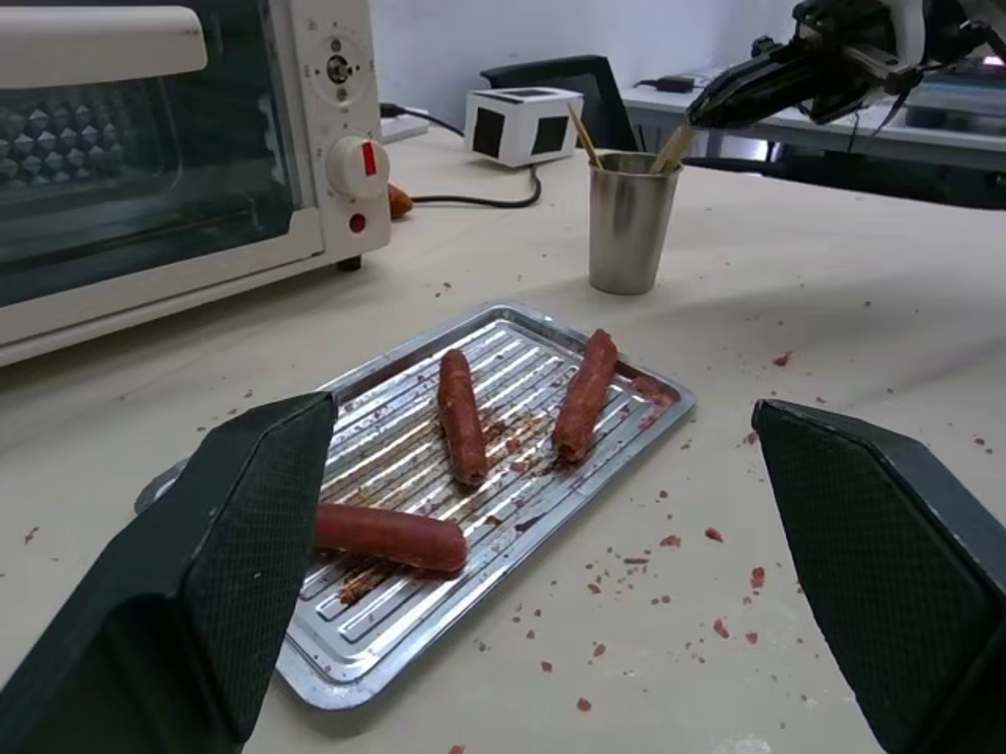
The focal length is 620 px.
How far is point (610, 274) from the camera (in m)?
0.437
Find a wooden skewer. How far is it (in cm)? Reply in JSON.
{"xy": [676, 148], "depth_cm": 39.2}
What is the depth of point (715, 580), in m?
0.226
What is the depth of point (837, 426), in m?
0.082
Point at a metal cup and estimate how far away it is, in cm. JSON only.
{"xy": [631, 200], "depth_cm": 40.7}
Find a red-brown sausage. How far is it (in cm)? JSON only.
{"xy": [588, 388], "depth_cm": 30.1}
